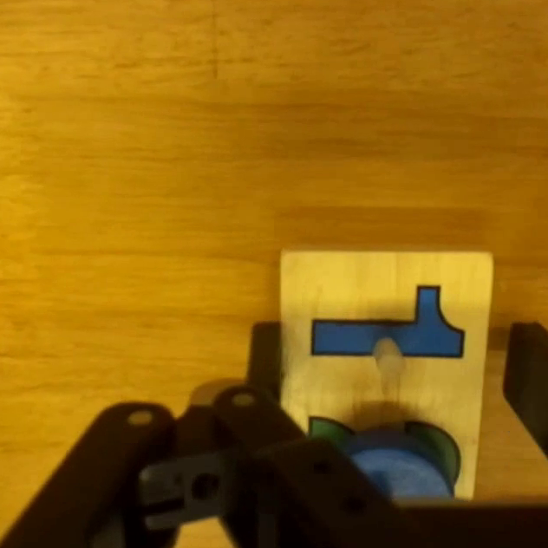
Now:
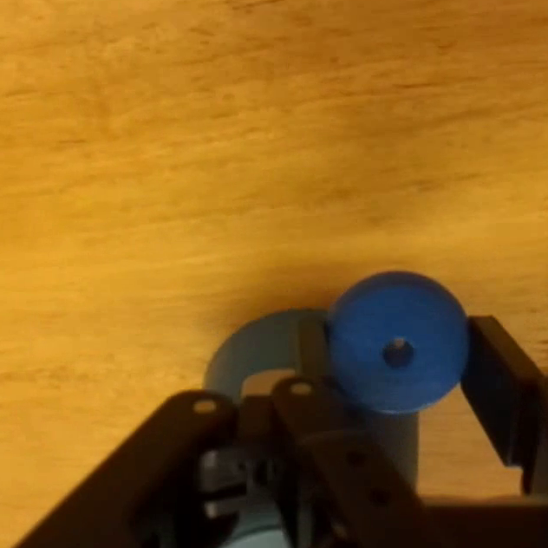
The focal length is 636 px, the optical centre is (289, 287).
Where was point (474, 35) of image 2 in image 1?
[44, 314]
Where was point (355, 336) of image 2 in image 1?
moved
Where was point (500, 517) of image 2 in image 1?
on the gripper
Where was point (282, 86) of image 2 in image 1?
out of view
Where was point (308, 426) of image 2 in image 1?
on the gripper
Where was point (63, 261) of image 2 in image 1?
out of view
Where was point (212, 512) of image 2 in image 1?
on the gripper
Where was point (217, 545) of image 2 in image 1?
on the gripper
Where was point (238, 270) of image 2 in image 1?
out of view
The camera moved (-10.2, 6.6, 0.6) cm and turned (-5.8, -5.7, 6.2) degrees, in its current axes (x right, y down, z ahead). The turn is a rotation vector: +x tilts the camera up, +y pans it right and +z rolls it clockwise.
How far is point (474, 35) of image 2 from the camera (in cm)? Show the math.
In image 1: (44, 314)
Lens distortion: small
With the camera's turn undone = (44, 314) rotated by (5.8, 5.7, -6.2) degrees = (115, 272)
Disparity in x = 115 - 474 = -359 px
Pixels from centre = 115 - 289 = -174 px
Depth = (focal length * move right - pixels from centre * move ahead) / disparity = (636 * (-10.2) - (-174) * 0.6) / (-359) = (-6487.2 - (-104.4)) / (-359) = -6382.8 / (-359) = 17.8 cm
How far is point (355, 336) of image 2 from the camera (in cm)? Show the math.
In image 1: it moved, so can't triangulate
Depth by eye: about 16.5 cm
